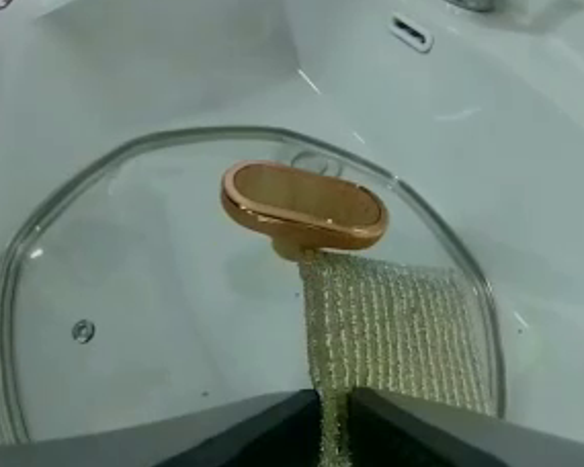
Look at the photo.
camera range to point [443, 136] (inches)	9
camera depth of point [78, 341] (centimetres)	23
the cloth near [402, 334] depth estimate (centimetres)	12
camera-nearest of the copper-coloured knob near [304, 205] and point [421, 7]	copper-coloured knob near [304, 205]
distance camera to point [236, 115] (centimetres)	35
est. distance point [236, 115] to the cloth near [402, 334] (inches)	12
